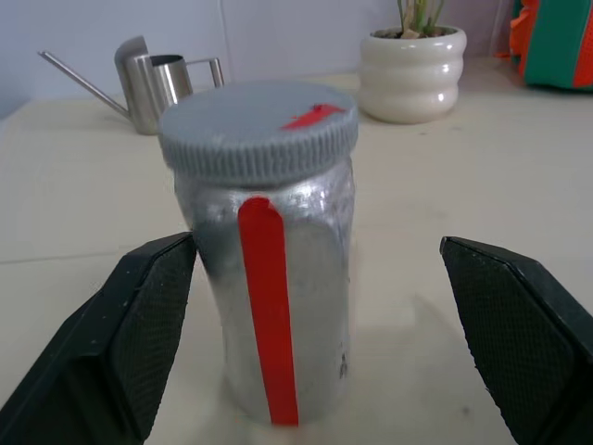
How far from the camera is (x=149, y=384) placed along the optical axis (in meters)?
0.069

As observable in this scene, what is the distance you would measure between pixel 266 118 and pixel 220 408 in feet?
0.365

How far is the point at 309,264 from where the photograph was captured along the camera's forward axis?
0.089 meters

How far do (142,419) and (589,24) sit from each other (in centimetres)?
50.9

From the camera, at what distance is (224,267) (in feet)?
0.296

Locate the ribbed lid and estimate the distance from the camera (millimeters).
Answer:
(255,130), 78 millimeters

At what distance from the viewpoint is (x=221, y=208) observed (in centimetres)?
7.9

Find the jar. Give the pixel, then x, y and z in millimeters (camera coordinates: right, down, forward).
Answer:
(270,307), at (-7, 21, 94)

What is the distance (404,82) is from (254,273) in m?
0.347

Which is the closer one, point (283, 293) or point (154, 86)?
point (283, 293)

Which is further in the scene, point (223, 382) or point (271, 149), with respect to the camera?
point (223, 382)

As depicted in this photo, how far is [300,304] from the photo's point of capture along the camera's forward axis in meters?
0.095

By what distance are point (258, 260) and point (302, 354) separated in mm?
38

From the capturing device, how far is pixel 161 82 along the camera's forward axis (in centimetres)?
39.2

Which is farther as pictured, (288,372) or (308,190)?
(288,372)

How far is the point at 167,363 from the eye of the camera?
0.249 ft

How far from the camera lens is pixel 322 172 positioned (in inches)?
3.20

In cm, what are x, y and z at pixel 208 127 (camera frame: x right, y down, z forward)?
(-1.9, -2.1, 7.9)

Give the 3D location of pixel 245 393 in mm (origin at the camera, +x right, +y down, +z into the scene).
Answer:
(-17, 57, 122)
